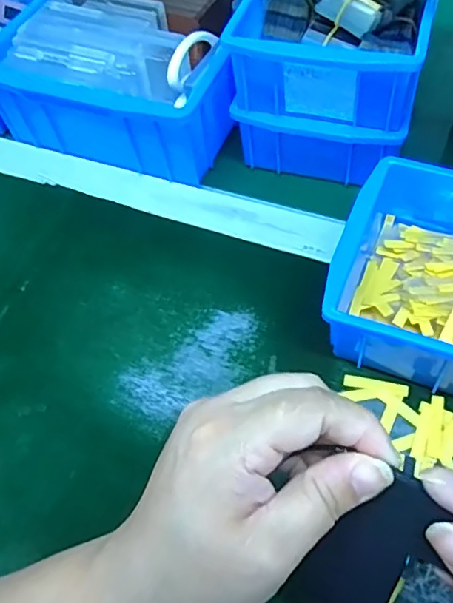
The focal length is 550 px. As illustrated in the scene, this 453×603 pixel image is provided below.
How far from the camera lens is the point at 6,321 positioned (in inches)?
15.97

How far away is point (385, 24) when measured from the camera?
1.234 ft

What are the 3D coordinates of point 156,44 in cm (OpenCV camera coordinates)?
(-5.9, -21.6, 45.7)

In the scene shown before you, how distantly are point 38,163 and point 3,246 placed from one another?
0.306ft

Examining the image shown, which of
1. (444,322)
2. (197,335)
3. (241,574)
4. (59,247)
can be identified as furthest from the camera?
(59,247)

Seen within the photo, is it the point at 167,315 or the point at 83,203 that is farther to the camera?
the point at 83,203

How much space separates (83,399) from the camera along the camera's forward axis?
36.7cm

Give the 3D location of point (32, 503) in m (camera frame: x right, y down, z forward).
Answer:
(-0.115, 0.119, 0.330)

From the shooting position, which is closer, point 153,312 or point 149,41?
point 153,312

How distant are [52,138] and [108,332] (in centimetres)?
20.6

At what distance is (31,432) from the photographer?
14.09 inches

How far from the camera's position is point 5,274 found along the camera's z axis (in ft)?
1.408

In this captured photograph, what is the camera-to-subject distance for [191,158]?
0.434 m

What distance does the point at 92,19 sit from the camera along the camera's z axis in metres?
0.471

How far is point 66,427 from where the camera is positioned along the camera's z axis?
35.7 cm

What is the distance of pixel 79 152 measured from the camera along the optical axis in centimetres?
49.3

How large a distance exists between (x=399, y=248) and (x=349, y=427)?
21.2cm

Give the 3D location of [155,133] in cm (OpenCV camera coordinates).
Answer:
(-5.4, -13.0, 42.2)

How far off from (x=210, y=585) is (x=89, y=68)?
15.89 inches

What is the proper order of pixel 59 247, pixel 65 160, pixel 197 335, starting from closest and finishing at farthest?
pixel 197 335
pixel 59 247
pixel 65 160

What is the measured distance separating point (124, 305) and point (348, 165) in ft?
0.663

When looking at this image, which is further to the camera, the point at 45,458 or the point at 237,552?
the point at 45,458

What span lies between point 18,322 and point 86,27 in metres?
0.260
